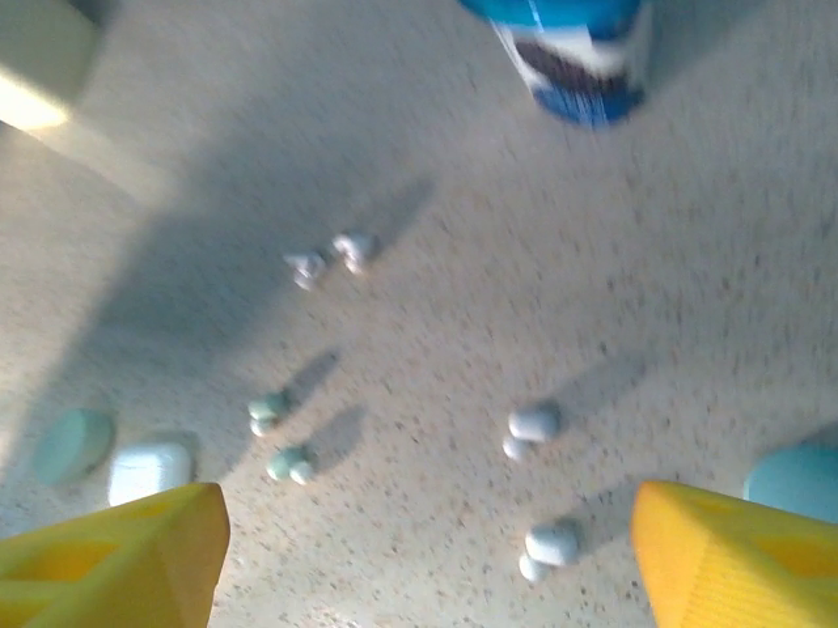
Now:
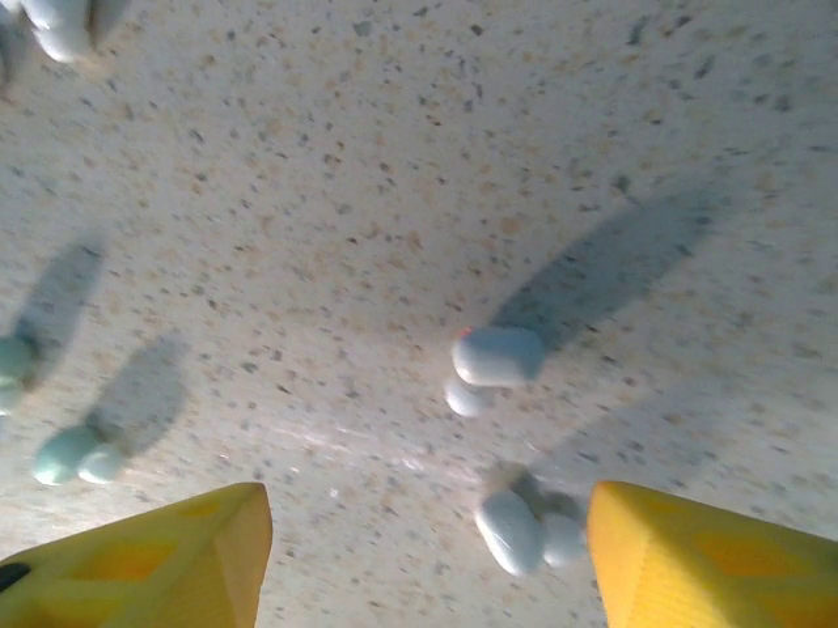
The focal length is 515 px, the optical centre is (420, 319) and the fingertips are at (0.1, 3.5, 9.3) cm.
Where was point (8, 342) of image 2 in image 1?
[276, 397]
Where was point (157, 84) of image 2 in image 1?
[390, 285]
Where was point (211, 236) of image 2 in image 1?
[397, 354]
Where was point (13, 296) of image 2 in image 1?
[285, 375]
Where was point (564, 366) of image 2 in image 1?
[570, 439]
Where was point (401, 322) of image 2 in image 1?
[485, 408]
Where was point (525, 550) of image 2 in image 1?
[539, 559]
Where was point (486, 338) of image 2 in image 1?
[527, 413]
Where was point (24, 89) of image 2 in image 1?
[330, 283]
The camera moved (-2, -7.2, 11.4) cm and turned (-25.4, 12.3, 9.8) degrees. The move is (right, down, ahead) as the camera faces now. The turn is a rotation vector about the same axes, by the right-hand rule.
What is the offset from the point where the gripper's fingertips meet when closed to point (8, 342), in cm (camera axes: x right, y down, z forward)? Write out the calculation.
In image 1: (276, 397)
Lens distortion: small
Without the rotation = (276, 397) rotated by (25.4, -12.3, -9.8) degrees = (138, 198)
Disparity in y = 198 − 342 = -144 px
Pixels from centre = 198 − 319 = -121 px
Depth = (focal length × move down − pixels from centre × move ahead) ÷ disparity = (515 × (-7.2) − (-121) × 11.4) ÷ (-144) = (-3708 − (-1379.4)) ÷ (-144) = -2328.6 ÷ (-144) = 16.2 cm
Right of the camera ≈ -13.2 cm
Down from the camera ≈ 0.7 cm
From the fingertips = (right, down, depth) − fingertips = (-13.2, 0.7, 16.2) − (0.1, 3.5, 9.3) = (-13.3, -2.8, 6.9) cm
Would closing now pinch that exact spot? no
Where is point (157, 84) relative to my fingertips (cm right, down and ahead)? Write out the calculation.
In image 1: (390, 285)
Lens distortion: small
Without the rotation = (390, 285) rotated by (25.4, -12.3, -9.8) degrees = (233, 43)
Disparity in x = 233 − 157 = 76 px
Pixels from centre = 233 − 420 = -187 px
Depth = (focal length × move right − pixels from centre × move ahead) ÷ disparity = (515 × (-2) − (-187) × 11.4) ÷ 76 = (-1030 − (-2131.8)) ÷ 76 = 1101.8 ÷ 76 = 14.5 cm
Right of the camera = (x − centre x) × depth ÷ focal length = (157 − 420) × 14.5 ÷ 515 = -7.4 cm
Down from the camera = (y − centre y) × depth ÷ focal length = (84 − 319) × 14.5 ÷ 515 = -6.6 cm
From the fingertips = (right, down, depth) − fingertips = (-7.4, -6.6, 14.5) − (0.1, 3.5, 9.3) = (-7.5, -10.1, 5.2) cm
Would closing now pinch that exact spot? no
